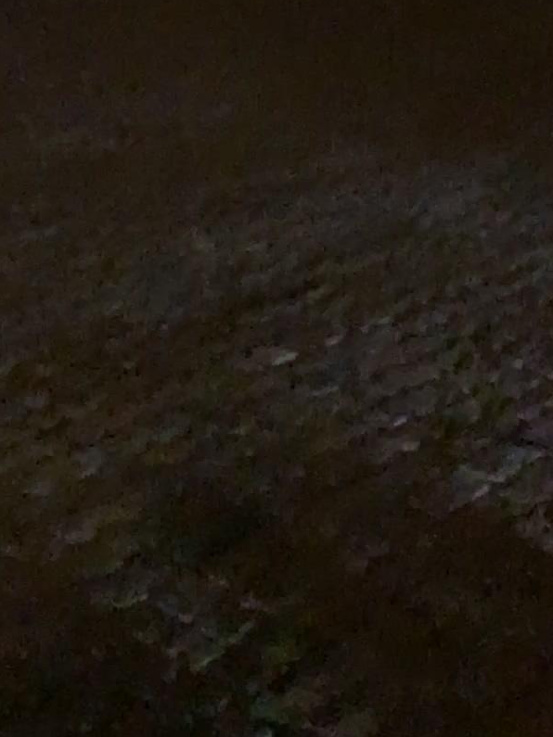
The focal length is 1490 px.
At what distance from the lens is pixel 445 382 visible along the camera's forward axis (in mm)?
3515

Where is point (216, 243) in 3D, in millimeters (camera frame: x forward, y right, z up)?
(4397, -178, 370)

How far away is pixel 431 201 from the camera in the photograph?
4.89 m

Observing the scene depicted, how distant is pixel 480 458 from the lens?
124 inches

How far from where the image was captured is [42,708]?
7.44 feet

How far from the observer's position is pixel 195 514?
2883 millimetres

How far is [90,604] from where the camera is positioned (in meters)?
2.56

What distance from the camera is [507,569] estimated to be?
2.73m

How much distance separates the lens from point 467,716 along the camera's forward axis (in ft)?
7.60

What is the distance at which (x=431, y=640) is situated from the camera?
2.51 m
